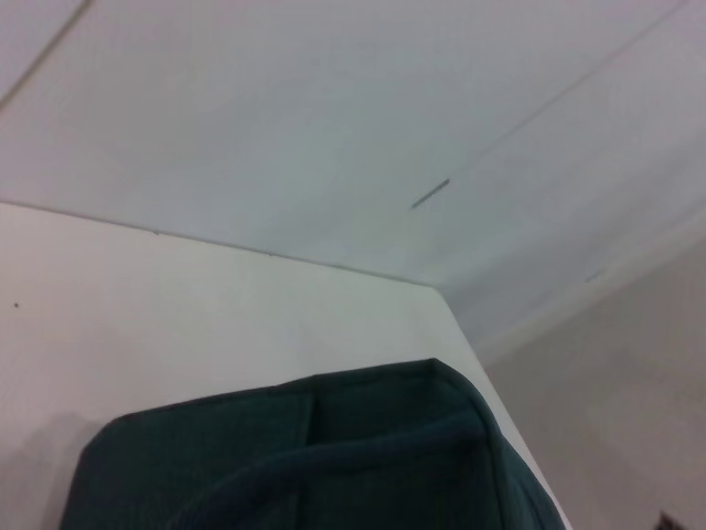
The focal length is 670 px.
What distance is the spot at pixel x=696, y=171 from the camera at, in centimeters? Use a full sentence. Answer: The spot at pixel x=696, y=171 lies at roughly 91.6cm from the camera.
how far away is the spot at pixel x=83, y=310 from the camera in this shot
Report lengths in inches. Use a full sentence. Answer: The z-distance from the camera to the spot at pixel x=83, y=310 is 15.3in.
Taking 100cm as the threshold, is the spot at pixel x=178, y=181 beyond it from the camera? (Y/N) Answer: N
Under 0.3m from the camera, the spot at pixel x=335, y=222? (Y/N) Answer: N
